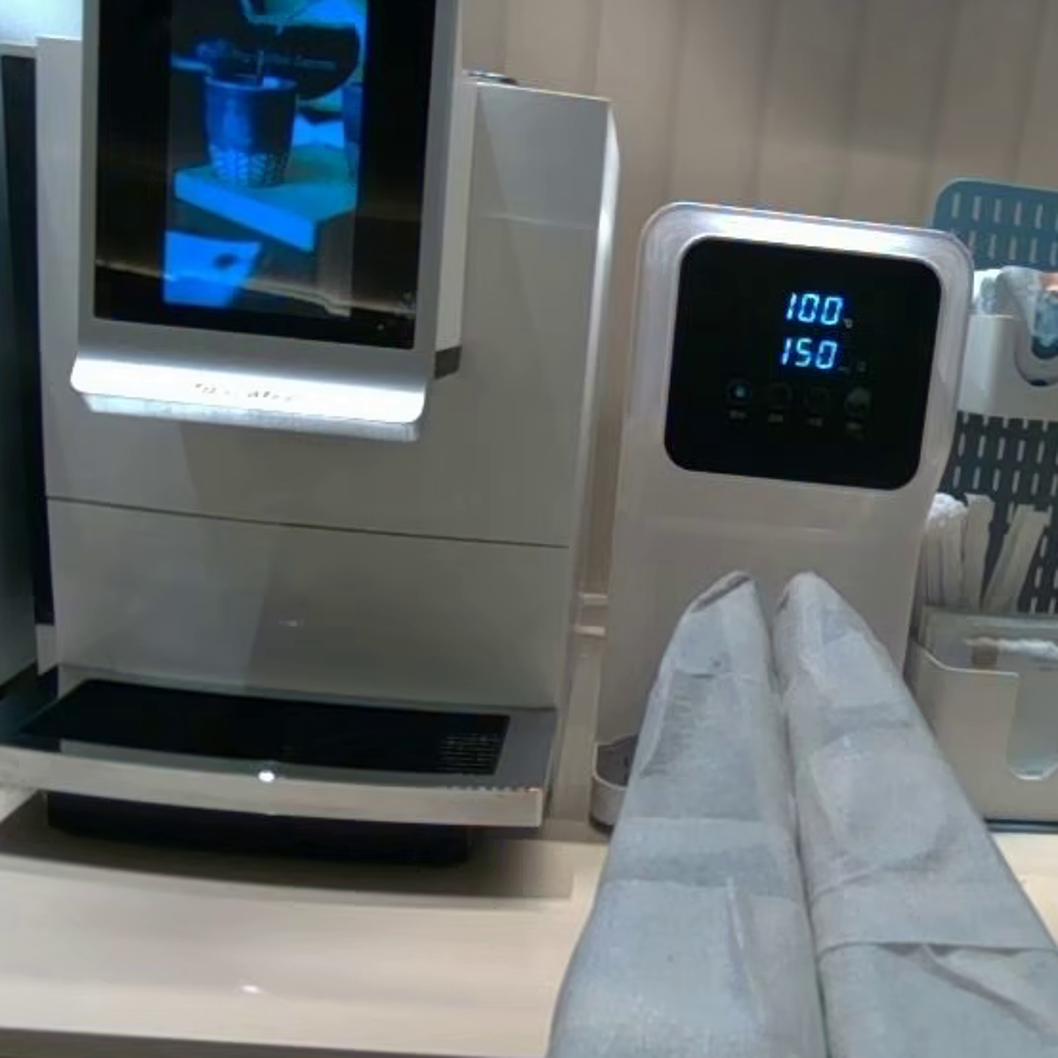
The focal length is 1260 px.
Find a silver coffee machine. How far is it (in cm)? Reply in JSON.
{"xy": [325, 207], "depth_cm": 55.8}
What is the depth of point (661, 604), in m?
0.724
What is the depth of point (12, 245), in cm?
71.1
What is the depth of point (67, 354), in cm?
65.5
